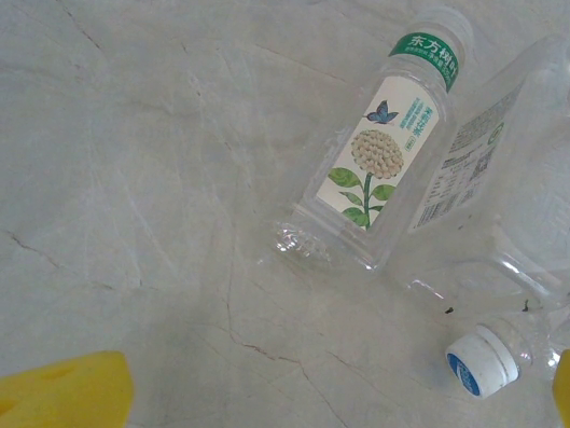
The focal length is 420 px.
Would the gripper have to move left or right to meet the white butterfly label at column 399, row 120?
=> Right, that's it.
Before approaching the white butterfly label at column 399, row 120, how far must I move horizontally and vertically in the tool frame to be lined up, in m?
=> Move the gripper 0.026 m right and 0.027 m up.
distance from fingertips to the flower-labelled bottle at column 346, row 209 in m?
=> I estimate 0.086 m.
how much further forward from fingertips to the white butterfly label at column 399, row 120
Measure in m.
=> 0.120 m in the pointing direction.
